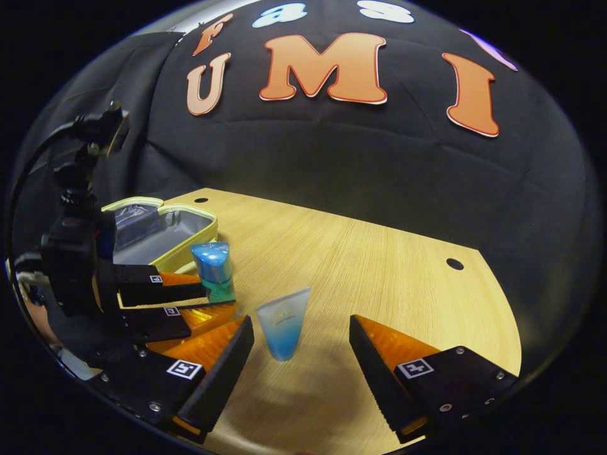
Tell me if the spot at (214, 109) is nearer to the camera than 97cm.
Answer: Yes
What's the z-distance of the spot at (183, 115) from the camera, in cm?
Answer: 60.6cm
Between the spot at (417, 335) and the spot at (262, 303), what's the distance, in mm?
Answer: 246mm
